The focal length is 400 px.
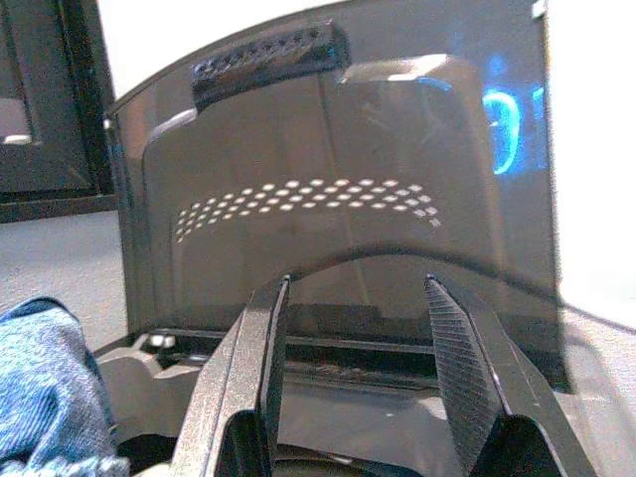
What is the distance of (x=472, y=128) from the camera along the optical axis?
27.5cm

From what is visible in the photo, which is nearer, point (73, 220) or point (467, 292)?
point (467, 292)

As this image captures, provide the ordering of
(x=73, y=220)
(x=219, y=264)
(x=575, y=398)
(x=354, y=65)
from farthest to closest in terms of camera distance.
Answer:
(x=73, y=220), (x=219, y=264), (x=354, y=65), (x=575, y=398)

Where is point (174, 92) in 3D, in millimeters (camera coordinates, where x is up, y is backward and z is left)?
(134, -383, 138)

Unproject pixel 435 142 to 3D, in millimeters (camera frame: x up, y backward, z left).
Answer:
(65, -287, -84)

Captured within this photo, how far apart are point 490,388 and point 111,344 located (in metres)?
0.442

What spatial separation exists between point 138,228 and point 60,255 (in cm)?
21.8

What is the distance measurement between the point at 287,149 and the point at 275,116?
0.096ft

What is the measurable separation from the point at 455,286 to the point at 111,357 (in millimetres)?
397

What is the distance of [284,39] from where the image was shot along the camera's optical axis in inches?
12.65

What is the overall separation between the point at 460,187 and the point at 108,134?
37.5 centimetres

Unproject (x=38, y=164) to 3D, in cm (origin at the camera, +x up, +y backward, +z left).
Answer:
(9.6, -55.8, 39.1)

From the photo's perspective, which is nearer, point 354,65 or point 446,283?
point 446,283

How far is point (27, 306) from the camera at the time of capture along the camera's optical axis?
0.205m

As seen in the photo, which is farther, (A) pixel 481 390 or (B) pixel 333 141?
(B) pixel 333 141

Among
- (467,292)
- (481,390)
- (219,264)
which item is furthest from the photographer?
(219,264)

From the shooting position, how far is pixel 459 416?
8.4cm

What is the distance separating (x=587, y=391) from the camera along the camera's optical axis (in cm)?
24.9

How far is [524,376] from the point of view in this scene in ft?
0.237

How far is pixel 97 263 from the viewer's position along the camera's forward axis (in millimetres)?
604

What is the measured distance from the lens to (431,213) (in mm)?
297

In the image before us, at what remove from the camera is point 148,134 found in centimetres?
41.0
